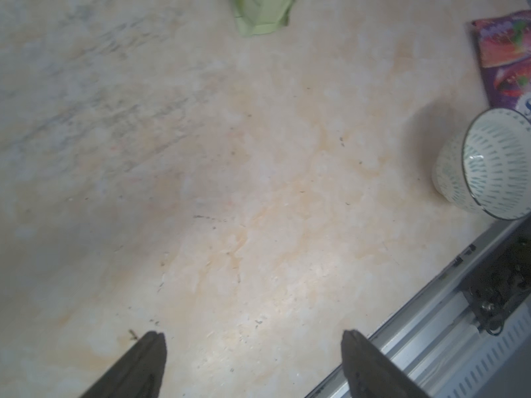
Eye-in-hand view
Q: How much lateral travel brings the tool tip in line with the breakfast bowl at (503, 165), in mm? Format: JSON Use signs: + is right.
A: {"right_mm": 313}
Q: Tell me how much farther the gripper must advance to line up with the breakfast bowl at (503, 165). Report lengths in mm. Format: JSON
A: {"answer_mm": 202}
